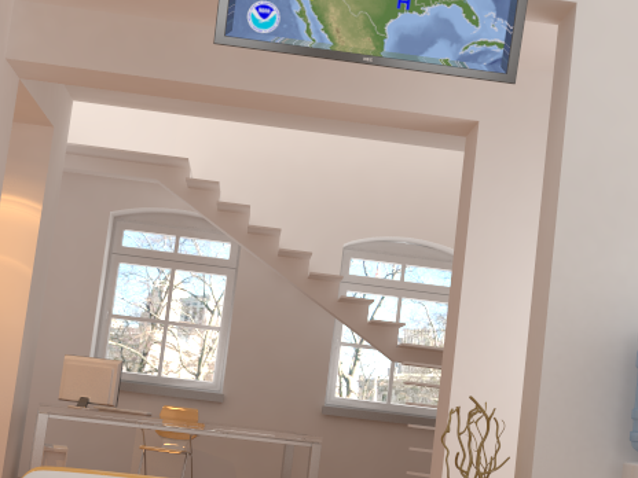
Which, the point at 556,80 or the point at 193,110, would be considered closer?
the point at 556,80

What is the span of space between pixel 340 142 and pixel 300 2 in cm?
659

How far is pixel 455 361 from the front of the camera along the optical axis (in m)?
7.93

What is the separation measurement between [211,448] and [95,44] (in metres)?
4.88

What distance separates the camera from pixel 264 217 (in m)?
12.0

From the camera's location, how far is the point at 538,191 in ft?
26.6

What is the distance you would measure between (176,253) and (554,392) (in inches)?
283

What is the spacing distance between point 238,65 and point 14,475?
426 centimetres

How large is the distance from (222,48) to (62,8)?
3.54ft

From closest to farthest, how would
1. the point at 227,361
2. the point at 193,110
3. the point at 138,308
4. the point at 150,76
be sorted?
the point at 150,76 < the point at 193,110 < the point at 227,361 < the point at 138,308

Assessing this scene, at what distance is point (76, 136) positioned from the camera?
39.3 ft

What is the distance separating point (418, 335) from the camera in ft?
46.0

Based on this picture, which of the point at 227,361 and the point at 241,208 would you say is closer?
the point at 241,208

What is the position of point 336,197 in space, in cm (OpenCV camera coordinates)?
(17, -41, 1203)

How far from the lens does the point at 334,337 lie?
40.0ft

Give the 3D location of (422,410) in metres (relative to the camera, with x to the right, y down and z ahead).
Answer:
(1.04, 1.71, 12.13)

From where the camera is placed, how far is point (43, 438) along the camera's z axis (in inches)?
366

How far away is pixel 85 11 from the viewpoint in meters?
8.09

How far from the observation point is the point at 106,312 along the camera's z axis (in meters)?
12.0

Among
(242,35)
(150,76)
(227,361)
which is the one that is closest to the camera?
(242,35)

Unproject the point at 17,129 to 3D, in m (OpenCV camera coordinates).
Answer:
(-2.46, -0.89, 10.01)

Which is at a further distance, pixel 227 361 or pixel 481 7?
pixel 227 361

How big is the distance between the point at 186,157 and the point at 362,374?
3.52 meters
